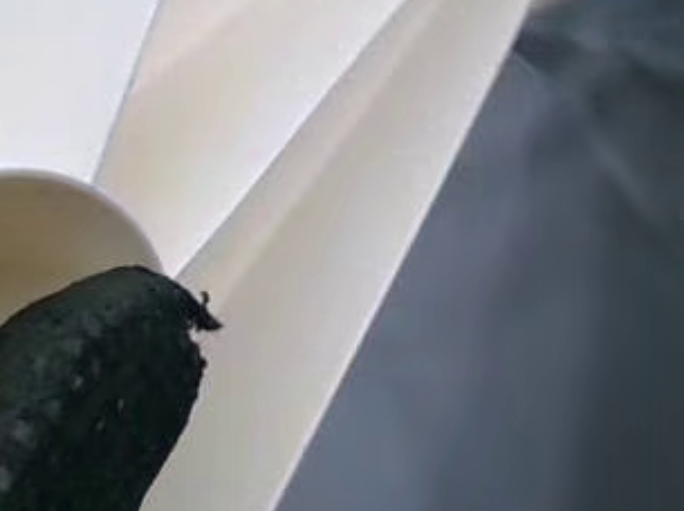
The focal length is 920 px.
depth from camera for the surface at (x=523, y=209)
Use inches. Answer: 15.6 inches
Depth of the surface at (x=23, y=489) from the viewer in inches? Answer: 2.6 inches
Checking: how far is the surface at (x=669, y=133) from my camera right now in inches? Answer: 16.3 inches
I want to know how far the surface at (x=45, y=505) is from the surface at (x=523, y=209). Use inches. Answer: 13.6 inches
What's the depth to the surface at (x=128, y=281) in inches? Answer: 3.6 inches
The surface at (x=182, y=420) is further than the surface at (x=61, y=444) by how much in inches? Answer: 1.2 inches
